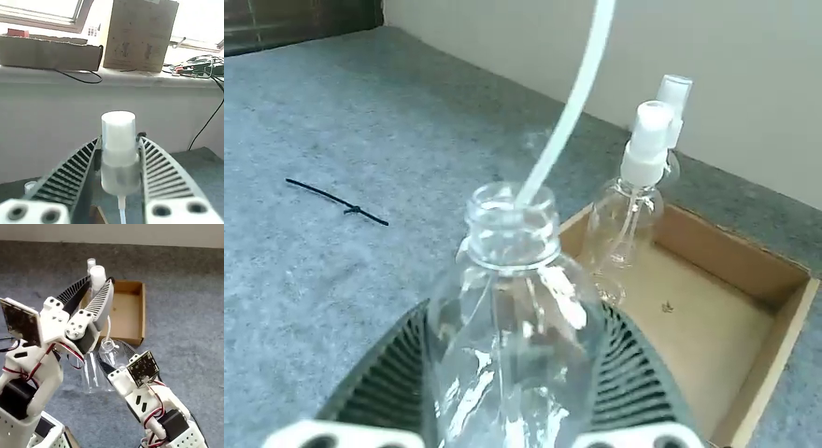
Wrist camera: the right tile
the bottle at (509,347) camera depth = 0.097 m.
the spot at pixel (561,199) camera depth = 0.386 m.
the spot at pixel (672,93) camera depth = 0.249 m.
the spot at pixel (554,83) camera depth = 0.547 m.
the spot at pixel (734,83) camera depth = 0.419 m.
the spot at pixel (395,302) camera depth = 0.281 m.
